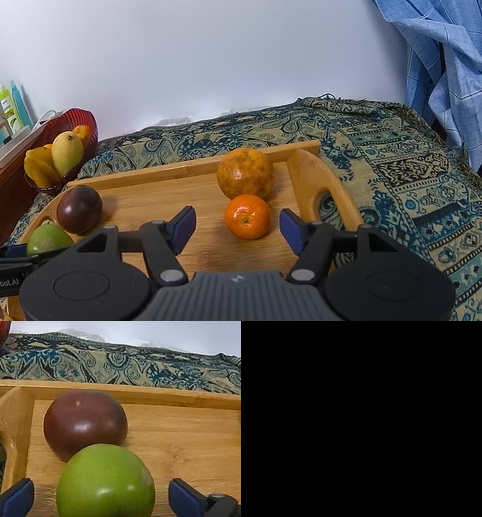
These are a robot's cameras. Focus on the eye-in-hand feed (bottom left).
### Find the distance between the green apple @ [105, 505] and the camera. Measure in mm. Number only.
119

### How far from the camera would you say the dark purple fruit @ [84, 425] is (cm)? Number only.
18.5

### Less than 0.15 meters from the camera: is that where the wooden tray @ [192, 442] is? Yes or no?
no

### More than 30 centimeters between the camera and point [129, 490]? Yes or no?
no

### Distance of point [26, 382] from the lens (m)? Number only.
0.251

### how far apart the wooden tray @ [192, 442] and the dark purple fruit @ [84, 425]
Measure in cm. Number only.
11.8

